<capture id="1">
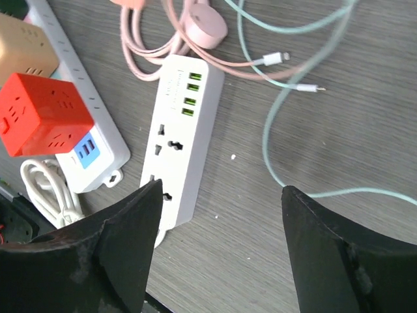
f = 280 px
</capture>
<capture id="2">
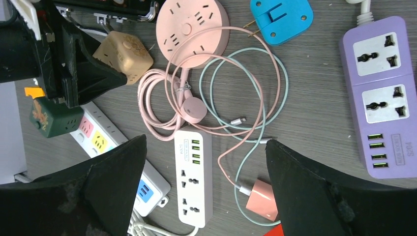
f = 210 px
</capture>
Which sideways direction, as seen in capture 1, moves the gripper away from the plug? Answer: right
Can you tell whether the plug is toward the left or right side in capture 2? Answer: left
